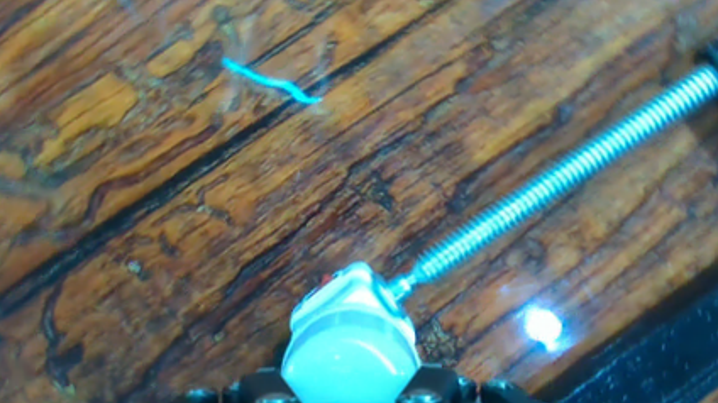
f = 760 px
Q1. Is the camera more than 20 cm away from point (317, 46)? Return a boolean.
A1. true

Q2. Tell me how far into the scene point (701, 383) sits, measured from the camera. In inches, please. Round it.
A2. 14

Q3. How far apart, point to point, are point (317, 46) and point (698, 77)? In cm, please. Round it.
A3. 17

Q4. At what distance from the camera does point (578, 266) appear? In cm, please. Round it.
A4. 36

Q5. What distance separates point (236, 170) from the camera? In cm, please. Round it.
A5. 35

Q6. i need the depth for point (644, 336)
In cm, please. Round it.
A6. 35

